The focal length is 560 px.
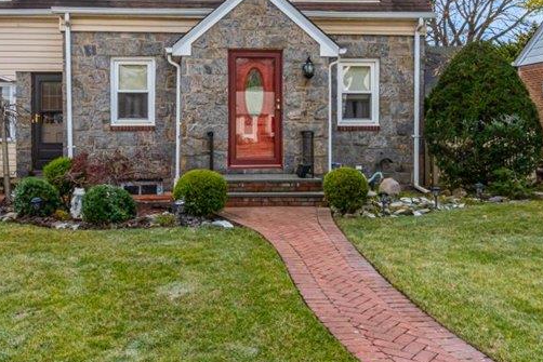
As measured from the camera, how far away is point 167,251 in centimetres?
675

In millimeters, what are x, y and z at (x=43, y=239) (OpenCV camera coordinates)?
(-3079, 772, 7323)

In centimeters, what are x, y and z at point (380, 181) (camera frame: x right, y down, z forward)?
(207, -4, 1148)

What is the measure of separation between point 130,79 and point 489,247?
7.55 m

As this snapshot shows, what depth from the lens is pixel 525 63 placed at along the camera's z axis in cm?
1686

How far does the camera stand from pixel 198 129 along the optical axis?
35.4ft

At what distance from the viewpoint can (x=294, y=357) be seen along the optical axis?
4.04 meters

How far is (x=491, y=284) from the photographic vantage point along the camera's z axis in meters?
5.75

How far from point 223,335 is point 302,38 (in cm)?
770

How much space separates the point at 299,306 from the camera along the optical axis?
16.6ft

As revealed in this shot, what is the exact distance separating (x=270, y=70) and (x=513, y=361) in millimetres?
8018

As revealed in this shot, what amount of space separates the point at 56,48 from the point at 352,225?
25.1 feet

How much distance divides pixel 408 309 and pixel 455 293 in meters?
0.61

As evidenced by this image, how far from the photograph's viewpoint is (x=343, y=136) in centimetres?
1195

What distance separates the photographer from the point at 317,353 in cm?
409

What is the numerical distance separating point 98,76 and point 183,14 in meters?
2.16

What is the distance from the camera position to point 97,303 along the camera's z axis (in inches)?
197

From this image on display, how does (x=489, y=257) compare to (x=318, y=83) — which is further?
(x=318, y=83)

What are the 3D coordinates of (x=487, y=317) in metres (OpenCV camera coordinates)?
(1.72, 1.09, 4.90)
